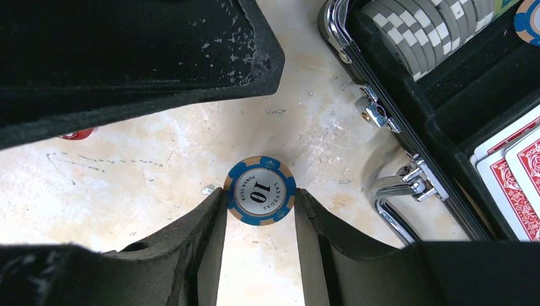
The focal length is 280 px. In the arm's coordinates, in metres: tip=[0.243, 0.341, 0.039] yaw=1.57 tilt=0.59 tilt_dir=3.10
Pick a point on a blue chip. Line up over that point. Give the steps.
Blue chip: at (259, 186)
Where the gripper would land: (262, 192)
Error right in the picture ≈ -0.002 m
Error up in the picture ≈ 0.004 m
Picture right, in the arm's axes = (cos(yaw), sin(yaw)) = (cos(1.57), sin(1.57)) = (0.001, 1.000)
Picture up, in the arm's axes = (-sin(yaw), cos(yaw)) = (-1.000, 0.001)
Move = error right · picture right + error up · picture up = -0.002 · (0.001, 1.000) + 0.004 · (-1.000, 0.001) = (-0.004, -0.002) m
Target = tip + move = (0.243, 0.341) + (-0.004, -0.002) = (0.239, 0.339) m
Length of the move = √((-0.004)² + (-0.002)²) = 0.004 m
Lined up before the move (within 0.02 m)? 0.004 < 0.02, so yes
